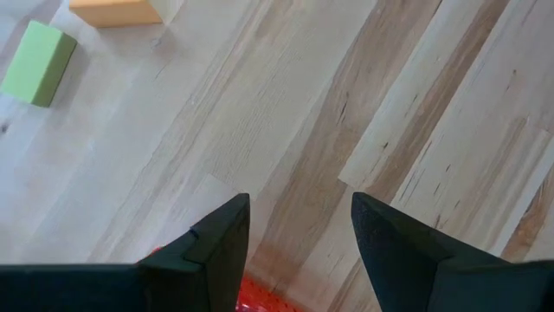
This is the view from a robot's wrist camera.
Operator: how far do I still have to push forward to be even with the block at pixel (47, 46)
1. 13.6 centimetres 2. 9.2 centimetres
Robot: 1
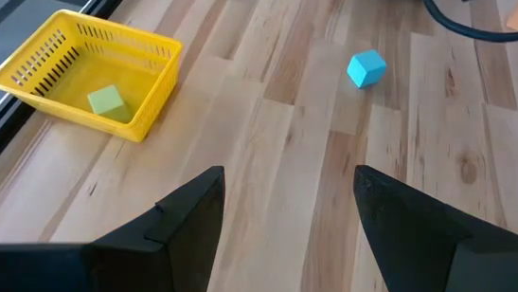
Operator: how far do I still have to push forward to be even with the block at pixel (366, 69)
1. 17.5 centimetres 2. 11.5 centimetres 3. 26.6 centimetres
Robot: 3
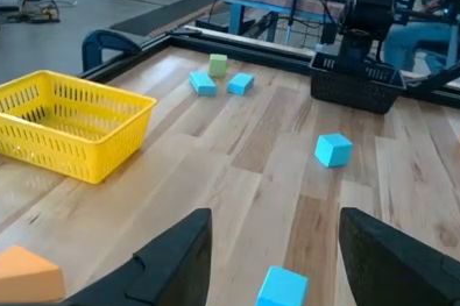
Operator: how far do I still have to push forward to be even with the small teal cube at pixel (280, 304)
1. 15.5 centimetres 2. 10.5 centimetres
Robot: 2
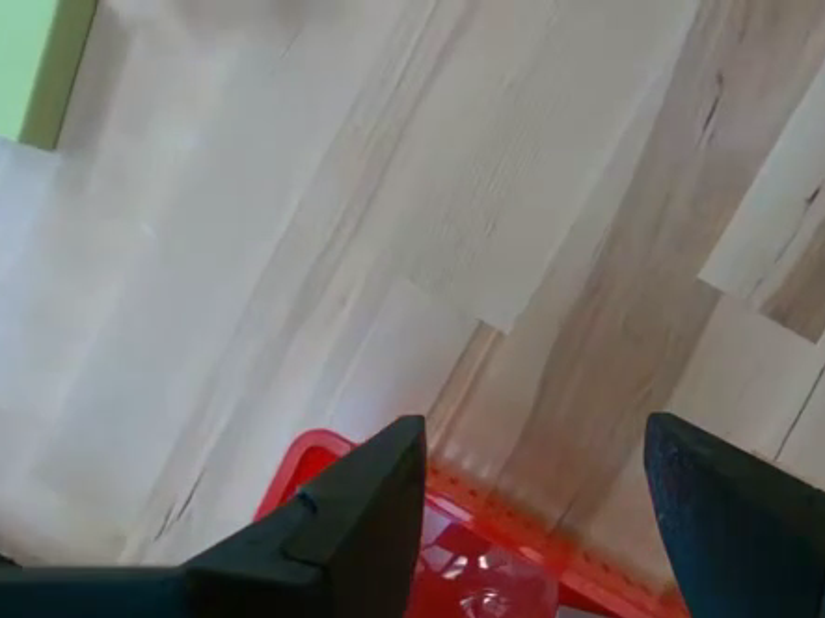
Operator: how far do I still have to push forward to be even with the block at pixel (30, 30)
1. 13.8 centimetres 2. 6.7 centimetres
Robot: 1
